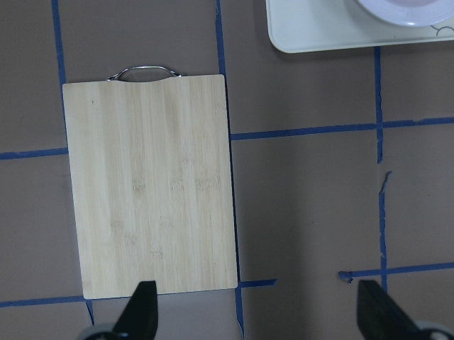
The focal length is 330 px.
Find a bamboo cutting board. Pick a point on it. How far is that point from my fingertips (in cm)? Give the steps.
Where the fingertips would meet: at (254, 288), depth ≈ 16.0 cm
Bamboo cutting board: at (149, 185), depth ≈ 50.5 cm
Forward = object depth − fingertip depth = 50.5 − 16.0 = 34.5 cm
Right of the fingertips ≈ -13.6 cm
Down from the fingertips ≈ -3.4 cm
Straight-line distance = √(forward² + right² + down²) = √(34.5² + (-13.6)² + (-3.4)²) = 37.2 cm
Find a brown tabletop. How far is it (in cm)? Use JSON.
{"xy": [304, 205], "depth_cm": 52.2}
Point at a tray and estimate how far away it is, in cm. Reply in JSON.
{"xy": [311, 32], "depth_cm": 49.7}
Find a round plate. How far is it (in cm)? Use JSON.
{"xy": [403, 10], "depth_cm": 49.9}
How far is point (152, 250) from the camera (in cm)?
51.3
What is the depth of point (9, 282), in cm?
51.8
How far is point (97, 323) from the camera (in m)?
0.529
